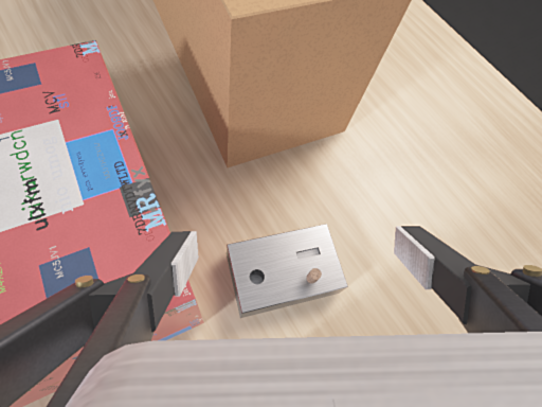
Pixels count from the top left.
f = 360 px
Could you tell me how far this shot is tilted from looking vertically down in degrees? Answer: 26 deg
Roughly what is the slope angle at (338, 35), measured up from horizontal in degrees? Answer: 90 deg
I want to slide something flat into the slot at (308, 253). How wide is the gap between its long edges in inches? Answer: 0.2 in
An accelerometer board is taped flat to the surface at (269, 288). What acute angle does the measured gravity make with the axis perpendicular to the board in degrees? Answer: 0 deg
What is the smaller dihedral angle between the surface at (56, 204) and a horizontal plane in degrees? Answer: 0 deg
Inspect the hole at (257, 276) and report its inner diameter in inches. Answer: 0.4 in
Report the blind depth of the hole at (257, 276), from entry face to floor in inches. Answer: 0.5 in
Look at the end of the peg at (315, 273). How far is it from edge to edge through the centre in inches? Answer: 0.3 in
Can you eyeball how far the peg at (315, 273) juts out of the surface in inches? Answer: 0.4 in
